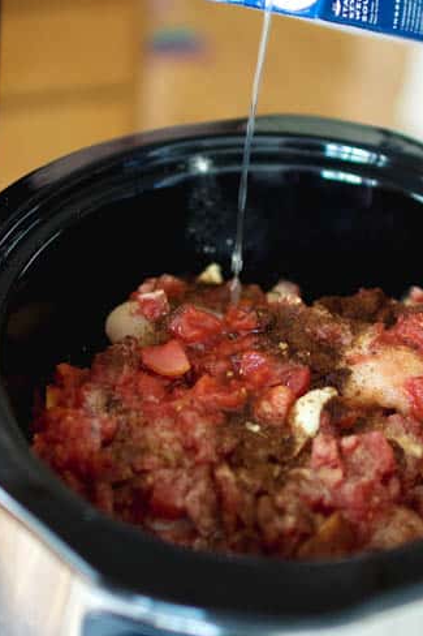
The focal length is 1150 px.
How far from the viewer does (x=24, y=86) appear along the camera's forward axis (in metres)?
2.55

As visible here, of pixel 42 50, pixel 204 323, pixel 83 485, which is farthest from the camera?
pixel 42 50

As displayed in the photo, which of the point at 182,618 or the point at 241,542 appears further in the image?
the point at 241,542

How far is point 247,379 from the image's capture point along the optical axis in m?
0.86

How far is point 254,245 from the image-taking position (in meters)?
1.01

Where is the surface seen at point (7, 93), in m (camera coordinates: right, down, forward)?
(-0.45, -0.49, 2.54)

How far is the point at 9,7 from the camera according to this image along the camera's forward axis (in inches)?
96.1

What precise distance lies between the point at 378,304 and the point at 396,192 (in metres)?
0.09

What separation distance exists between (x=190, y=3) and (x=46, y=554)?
11.7 ft

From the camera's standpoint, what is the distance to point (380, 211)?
969 mm

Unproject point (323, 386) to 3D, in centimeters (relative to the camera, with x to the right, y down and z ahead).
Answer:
(8, 5, 85)

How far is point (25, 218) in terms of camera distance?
2.70ft

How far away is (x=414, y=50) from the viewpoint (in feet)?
10.4

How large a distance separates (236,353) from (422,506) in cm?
19

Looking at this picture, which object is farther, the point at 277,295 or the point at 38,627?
the point at 277,295

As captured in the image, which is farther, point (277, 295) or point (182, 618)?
point (277, 295)

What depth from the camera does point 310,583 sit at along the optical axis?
0.55 meters

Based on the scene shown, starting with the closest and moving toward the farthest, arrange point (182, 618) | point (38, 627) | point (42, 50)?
1. point (182, 618)
2. point (38, 627)
3. point (42, 50)

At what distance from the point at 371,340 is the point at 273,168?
0.18m

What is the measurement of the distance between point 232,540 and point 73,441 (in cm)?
13

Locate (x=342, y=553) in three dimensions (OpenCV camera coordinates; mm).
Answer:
(82, 146, 709)

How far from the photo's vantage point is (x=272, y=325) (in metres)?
0.91

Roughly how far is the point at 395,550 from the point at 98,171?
1.42 ft
